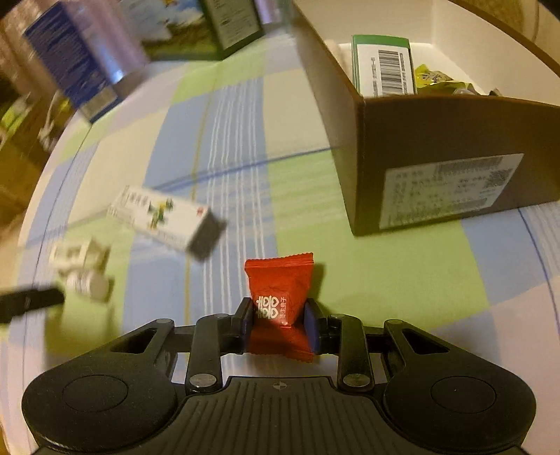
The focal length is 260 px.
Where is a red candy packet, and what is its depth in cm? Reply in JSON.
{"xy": [279, 281], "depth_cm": 14.4}
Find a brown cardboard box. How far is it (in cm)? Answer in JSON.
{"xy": [376, 136], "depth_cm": 10.1}
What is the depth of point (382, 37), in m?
0.094
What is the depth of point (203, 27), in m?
0.310
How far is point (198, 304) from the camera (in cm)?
19.0
